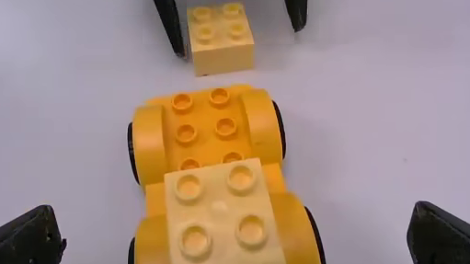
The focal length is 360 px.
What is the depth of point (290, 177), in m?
0.155
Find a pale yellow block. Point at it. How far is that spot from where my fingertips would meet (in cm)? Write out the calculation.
Where the fingertips would meet: pixel (234, 224), depth: about 9.5 cm
Pale yellow block: pixel (227, 258), depth: about 9.8 cm
Ahead = object depth - fingertip depth = 9.8 - 9.5 = 0.3 cm
Right of the fingertips: about -0.2 cm
Down from the fingertips: about 1.1 cm
Distance = sqrt(ahead^2 + right^2 + down^2) = sqrt(0.3^2 + (-0.2)^2 + 1.1^2) = 1.2 cm
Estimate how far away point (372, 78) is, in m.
0.189
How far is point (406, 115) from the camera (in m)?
0.174
